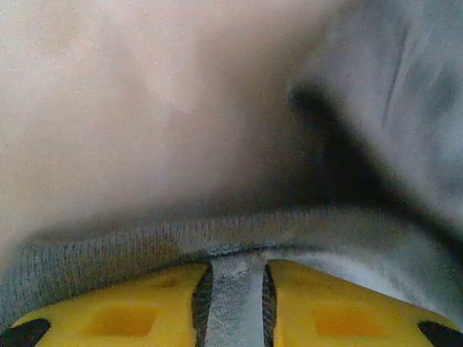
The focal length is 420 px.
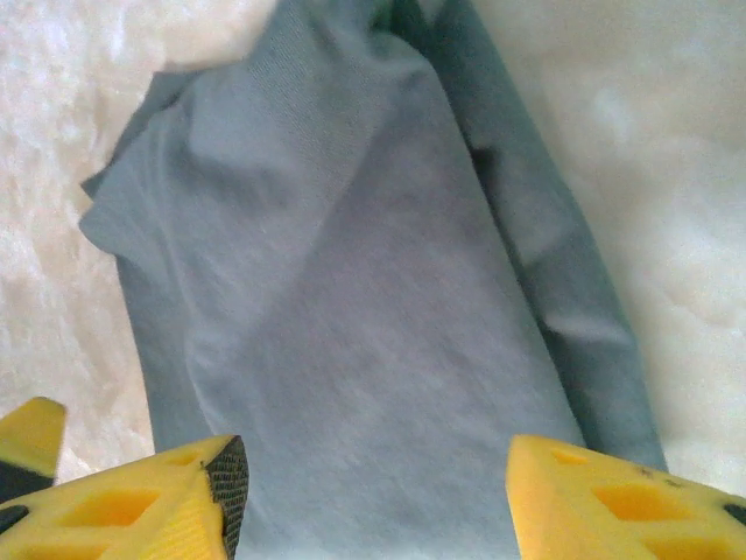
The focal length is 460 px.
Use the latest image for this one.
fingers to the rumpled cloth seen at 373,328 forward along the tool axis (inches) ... 2.2
